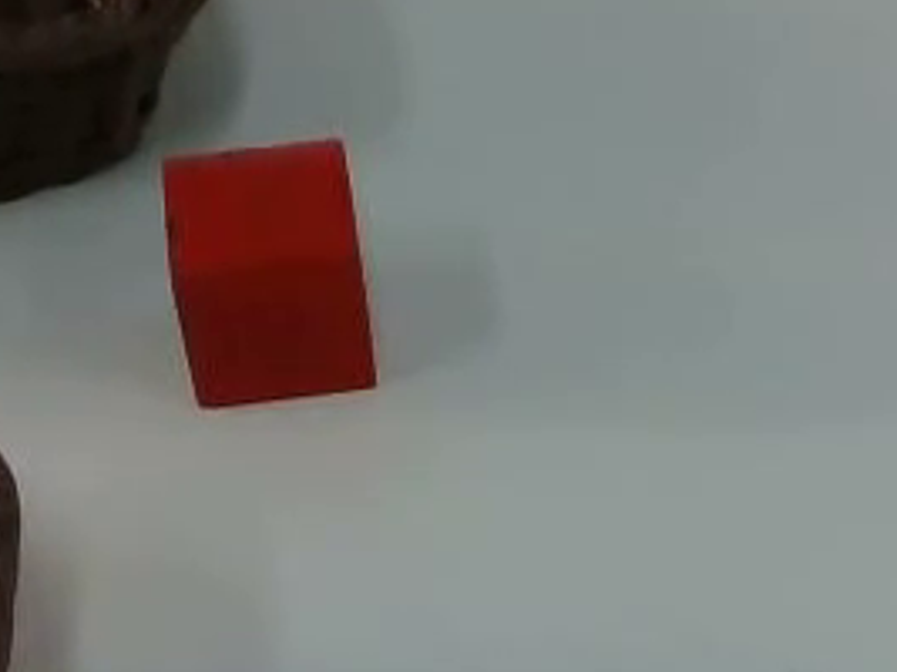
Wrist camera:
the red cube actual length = 0.067 metres.
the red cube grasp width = 0.047 metres.
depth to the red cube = 0.534 metres.
